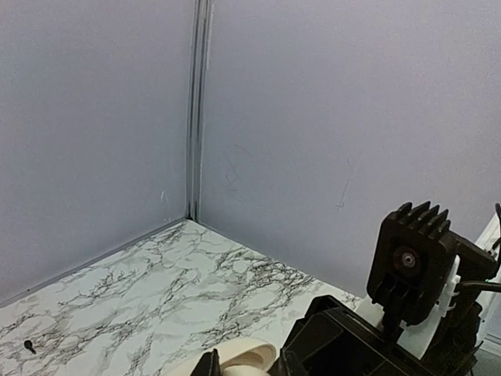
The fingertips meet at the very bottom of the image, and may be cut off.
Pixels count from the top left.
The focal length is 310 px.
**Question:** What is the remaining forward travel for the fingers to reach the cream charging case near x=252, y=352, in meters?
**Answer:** Roughly 0.013 meters

